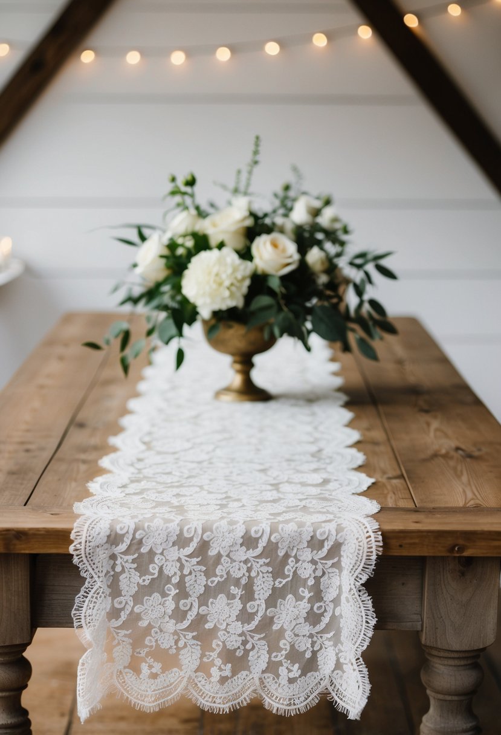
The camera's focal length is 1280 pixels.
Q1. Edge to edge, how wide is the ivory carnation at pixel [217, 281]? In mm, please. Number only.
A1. 105

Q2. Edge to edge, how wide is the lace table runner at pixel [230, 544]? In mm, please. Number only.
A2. 363

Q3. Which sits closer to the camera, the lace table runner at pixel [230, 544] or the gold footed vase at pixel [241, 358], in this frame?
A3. lace table runner

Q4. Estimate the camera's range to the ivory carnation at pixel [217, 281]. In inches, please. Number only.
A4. 74.5

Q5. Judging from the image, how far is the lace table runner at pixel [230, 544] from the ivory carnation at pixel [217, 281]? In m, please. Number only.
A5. 0.489

